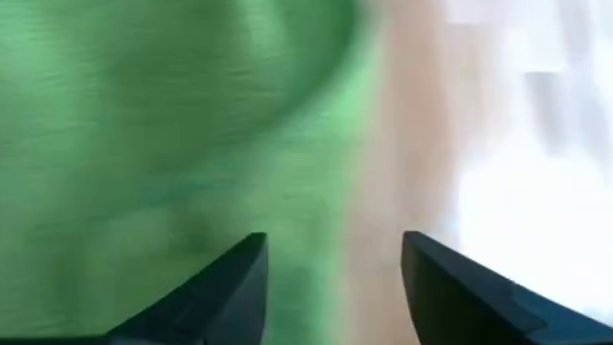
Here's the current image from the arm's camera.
Input: Which way must you shift to be aligned with the lime-green microfiber towel at column 125, row 81: left or right? Answer in a sentence.
Output: Relative to my fingers, the lime-green microfiber towel at column 125, row 81 is on my left.
Input: How far ahead along the tool axis is the lime-green microfiber towel at column 125, row 81 from the TCP? Answer in cm. Answer in a sentence.
Output: The fingertips would draw level with the lime-green microfiber towel at column 125, row 81 after a forward move of 3 cm.
Input: End effector frame, image vertical: up or down toward the lime-green microfiber towel at column 125, row 81? Answer in a sentence.
Output: In the wrist camera image, pointing straight at the lime-green microfiber towel at column 125, row 81 requires the gripper to move up.
